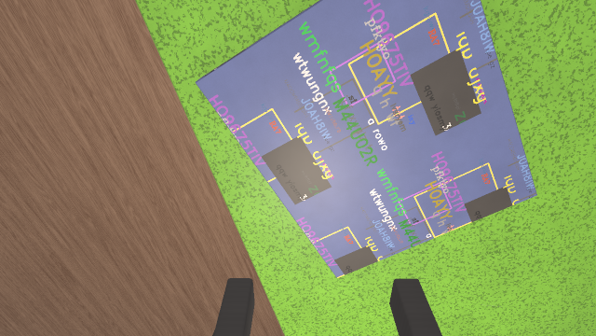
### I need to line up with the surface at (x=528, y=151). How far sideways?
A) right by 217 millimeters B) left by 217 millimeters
A) right by 217 millimeters

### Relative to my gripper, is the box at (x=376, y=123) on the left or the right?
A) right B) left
A) right

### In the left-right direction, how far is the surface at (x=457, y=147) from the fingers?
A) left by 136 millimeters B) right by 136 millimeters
B) right by 136 millimeters

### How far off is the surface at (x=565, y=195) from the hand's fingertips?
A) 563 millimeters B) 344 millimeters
B) 344 millimeters

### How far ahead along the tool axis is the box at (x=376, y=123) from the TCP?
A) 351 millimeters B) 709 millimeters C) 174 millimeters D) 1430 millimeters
C) 174 millimeters

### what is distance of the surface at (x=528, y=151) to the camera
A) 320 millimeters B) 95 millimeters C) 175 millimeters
A) 320 millimeters

